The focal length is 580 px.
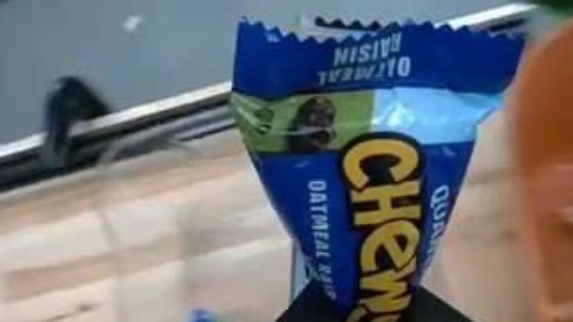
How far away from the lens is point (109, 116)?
448 mm

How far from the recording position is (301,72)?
0.08m

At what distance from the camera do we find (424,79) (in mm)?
80

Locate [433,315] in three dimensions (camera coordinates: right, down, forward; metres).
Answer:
(0.022, 0.023, 0.083)

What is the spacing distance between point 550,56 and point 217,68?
1.24 m

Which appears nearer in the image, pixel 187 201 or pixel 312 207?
pixel 312 207

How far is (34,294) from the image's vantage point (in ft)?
1.35

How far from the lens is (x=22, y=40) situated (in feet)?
5.29

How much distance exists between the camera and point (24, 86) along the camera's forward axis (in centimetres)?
153.0

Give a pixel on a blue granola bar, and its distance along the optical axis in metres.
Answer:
[369,187], 0.079 metres

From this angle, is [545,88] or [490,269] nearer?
[545,88]

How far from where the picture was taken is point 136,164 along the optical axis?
0.45 meters

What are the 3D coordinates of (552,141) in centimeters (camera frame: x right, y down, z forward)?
(16.8, -1.2, 35.5)

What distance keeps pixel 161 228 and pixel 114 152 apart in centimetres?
7.5

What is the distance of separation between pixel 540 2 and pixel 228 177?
23.5 centimetres

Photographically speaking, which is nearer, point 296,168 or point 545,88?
point 296,168

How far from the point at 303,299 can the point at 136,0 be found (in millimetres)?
1648

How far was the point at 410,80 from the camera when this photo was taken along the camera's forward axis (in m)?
0.08
